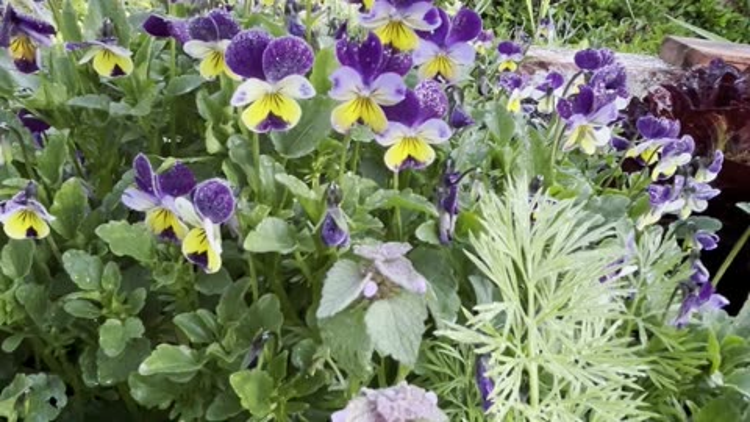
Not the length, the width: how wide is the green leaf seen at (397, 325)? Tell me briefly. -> The green leaf seen at (397, 325): about 2 cm.
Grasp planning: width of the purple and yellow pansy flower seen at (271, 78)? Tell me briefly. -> Close to 3 cm.
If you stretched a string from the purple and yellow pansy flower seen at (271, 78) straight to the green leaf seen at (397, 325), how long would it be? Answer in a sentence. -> The distance is about 10 cm.
